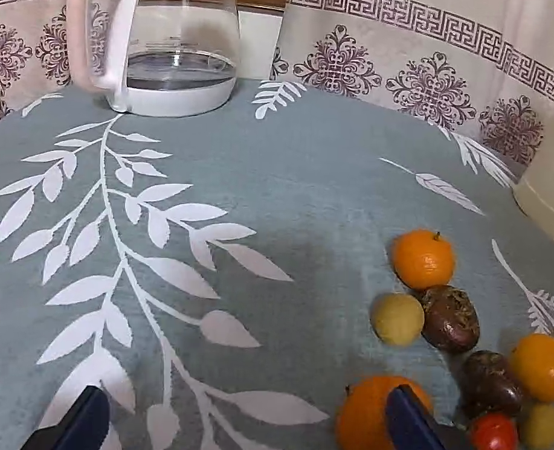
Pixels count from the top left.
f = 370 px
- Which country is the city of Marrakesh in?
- Morocco
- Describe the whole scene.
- A grey-green cloth printed with white leafy branches covers a table, and a cluster of orange, yellowish, dark brown and red round items sits toward the lower right. A clear container with a white base and a pinkish handle stands at the back left, in front of light fabric with dark red ornamental patterns. Dark gripper tips poke in at the bottom edge.
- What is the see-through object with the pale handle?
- A clear pitcher or kettle
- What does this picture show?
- It shows a table covered with a leaf-patterned cloth, with small fruit-like items grouped at the lower right and a clear pitcher at the back.
- Depth estimate for the big orange at (360,429), please. Report lengths in cm. Round it.
- Its depth is about 12 cm.
- Which has more distance from the camera: the surface at (349,410) or the surface at (349,82)?
- I'd go with the surface at (349,82).
- Can you estimate how far the surface at (504,145) is from the big orange at (360,429)? Report lengths in cm. Round it.
- roughly 63 cm
- Order the surface at (219,225) and the surface at (504,145) by distance to the camera: which is closest?
- That would be the surface at (219,225).
